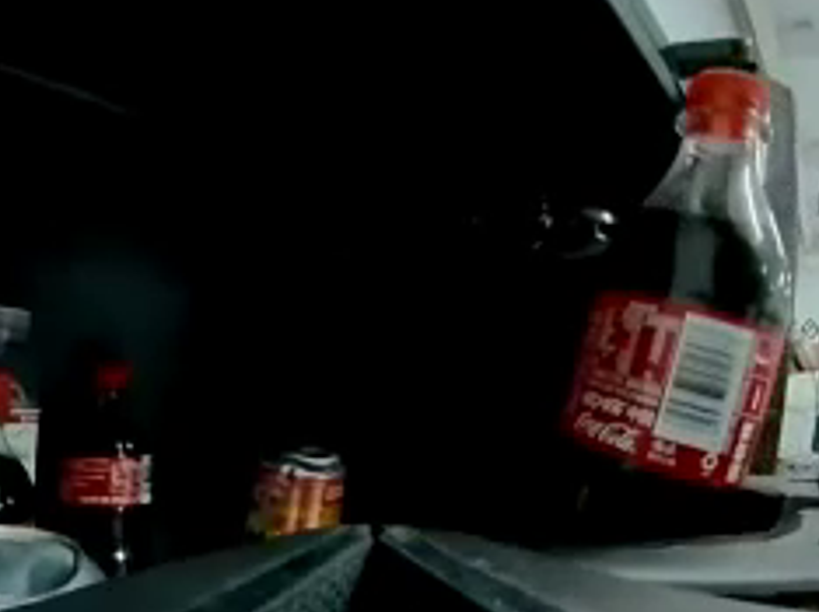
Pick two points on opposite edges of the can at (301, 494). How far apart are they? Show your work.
Actual size ≈ 6.0 cm
Opposite edges: (253, 494), (344, 494)
Size in the image = 344 − 253 = 91 px
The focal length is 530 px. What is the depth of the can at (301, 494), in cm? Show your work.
Distance from the camera = focal length × actual size / size in the image = 530 × 6.0 / 91 = 34.9 cm
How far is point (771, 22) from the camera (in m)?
2.15
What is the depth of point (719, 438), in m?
0.11
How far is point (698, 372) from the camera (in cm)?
11.7
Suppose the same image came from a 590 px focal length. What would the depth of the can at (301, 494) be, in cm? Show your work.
Distance from the camera = focal length × actual size / size in the image = 590 × 6.0 / 91 = 38.9 cm
